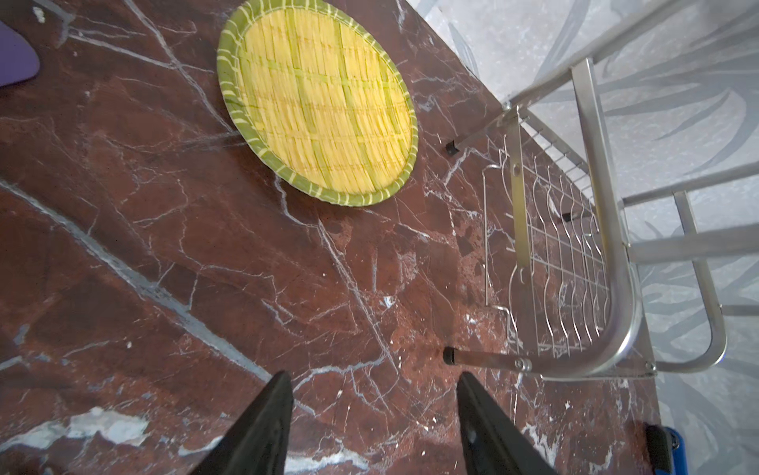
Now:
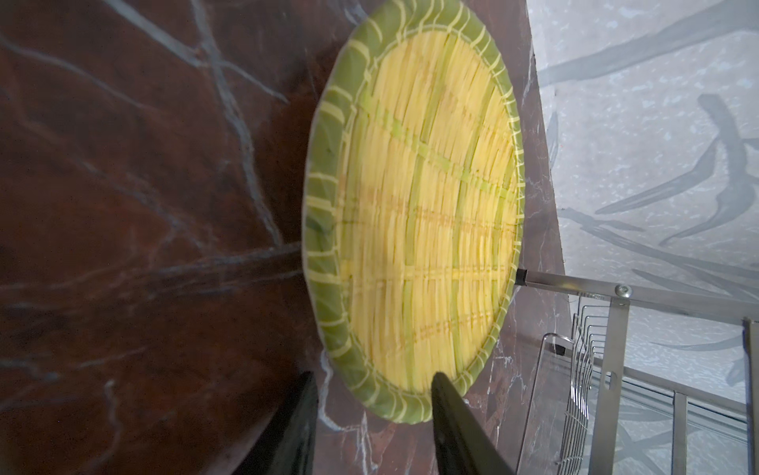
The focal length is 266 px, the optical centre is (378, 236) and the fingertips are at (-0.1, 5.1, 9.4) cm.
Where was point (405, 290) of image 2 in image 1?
[314, 145]
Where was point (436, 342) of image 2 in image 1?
[351, 173]
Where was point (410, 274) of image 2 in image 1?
[316, 138]
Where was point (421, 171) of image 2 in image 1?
[303, 84]
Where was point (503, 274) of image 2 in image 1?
[407, 134]
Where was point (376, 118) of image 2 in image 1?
[254, 61]
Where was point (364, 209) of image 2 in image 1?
[263, 102]
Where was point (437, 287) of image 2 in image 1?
[345, 147]
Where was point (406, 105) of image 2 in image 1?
[273, 51]
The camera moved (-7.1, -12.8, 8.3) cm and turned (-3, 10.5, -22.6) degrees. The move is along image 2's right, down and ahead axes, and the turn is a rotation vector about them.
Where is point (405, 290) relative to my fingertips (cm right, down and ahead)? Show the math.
In image 1: (314, 145)
Lens distortion: small
Without the rotation = (314, 145) rotated by (3, -10.5, 22.6) degrees = (306, 95)
Shift in y = 95 - 290 = -195 px
Pixels from centre = 95 - 236 = -141 px
Depth = (focal length * move down - pixels from centre * move ahead) / shift = (266 * (-12.8) - (-141) * 8.3) / (-195) = (-3404.8 - (-1170.3)) / (-195) = -2234.5 / (-195) = 11.5 cm
Right of the camera = (x - centre x) * depth / focal length = (405 - 378) * 11.5 / 266 = 1.2 cm
Down from the camera = (y - centre y) * depth / focal length = (290 - 236) * 11.5 / 266 = 2.3 cm
Offset = (right, down, depth) - fingertips = (1.2, 2.3, 11.5) - (-0.1, 5.1, 9.4) = (1.3, -2.8, 2.1) cm
If I closed now, would that point be between the fingertips? no
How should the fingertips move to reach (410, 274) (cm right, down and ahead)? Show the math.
In image 1: (316, 138)
Lens distortion: small
Without the rotation = (316, 138) rotated by (3, -10.5, 22.6) degrees = (311, 89)
Shift in y = 89 - 274 = -185 px
Pixels from centre = 89 - 236 = -147 px
Depth = (focal length * move down - pixels from centre * move ahead) / shift = (266 * (-12.8) - (-147) * 8.3) / (-185) = (-3404.8 - (-1220.1)) / (-185) = -2184.7 / (-185) = 11.8 cm
Right of the camera = (x - centre x) * depth / focal length = (410 - 378) * 11.8 / 266 = 1.4 cm
Down from the camera = (y - centre y) * depth / focal length = (274 - 236) * 11.8 / 266 = 1.7 cm
Offset = (right, down, depth) - fingertips = (1.4, 1.7, 11.8) - (-0.1, 5.1, 9.4) = (1.5, -3.4, 2.4) cm
If I closed now, would that point be between the fingertips? no
